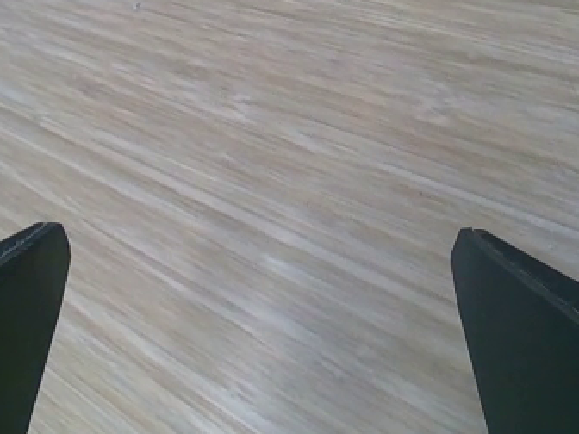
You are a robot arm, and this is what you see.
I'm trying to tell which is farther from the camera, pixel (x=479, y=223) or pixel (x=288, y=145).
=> pixel (x=288, y=145)
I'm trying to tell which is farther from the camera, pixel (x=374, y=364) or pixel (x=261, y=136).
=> pixel (x=261, y=136)
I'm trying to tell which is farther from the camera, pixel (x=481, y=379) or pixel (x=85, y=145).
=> pixel (x=85, y=145)
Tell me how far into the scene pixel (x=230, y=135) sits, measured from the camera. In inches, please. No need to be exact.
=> 10
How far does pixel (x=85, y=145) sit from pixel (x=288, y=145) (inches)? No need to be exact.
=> 4
